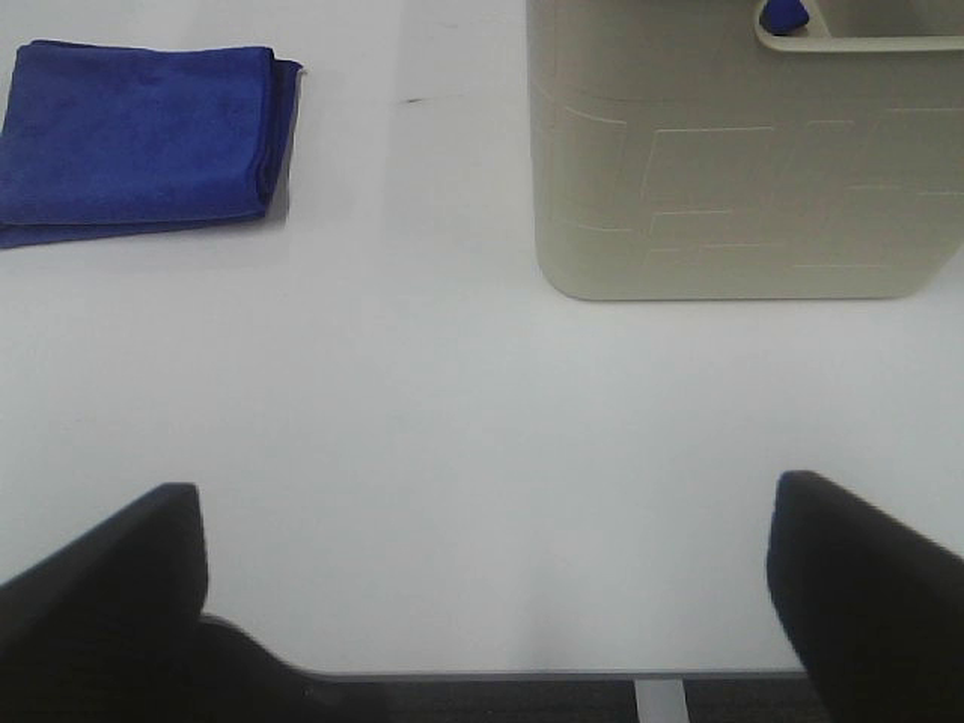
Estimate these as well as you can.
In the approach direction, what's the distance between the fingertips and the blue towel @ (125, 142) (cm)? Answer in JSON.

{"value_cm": 35.3}

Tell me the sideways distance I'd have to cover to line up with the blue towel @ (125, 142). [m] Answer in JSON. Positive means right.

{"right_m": -0.198}

